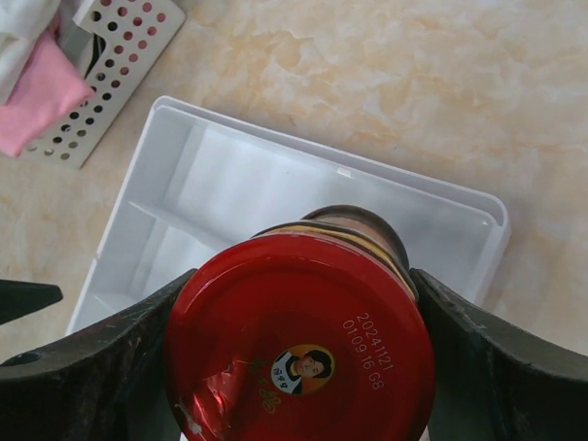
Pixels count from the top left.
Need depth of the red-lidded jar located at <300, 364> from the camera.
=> 0.10 m
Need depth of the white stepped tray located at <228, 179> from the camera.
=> 0.33 m
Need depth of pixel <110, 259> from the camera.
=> 0.34 m
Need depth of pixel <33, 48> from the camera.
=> 0.33 m
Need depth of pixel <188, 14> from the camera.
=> 0.39 m
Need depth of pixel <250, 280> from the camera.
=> 0.10 m
